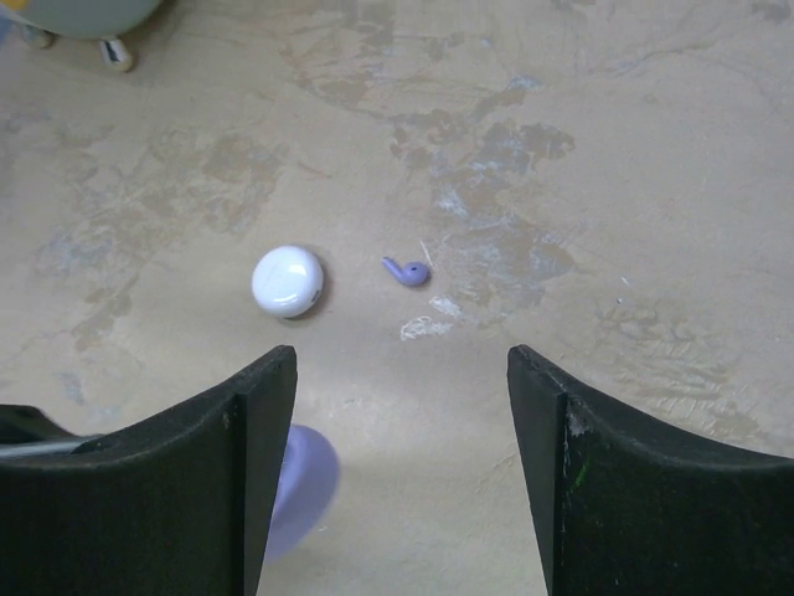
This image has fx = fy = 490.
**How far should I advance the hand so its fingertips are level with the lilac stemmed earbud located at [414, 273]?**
0.130 m.

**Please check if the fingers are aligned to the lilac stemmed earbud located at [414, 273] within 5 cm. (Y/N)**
N.

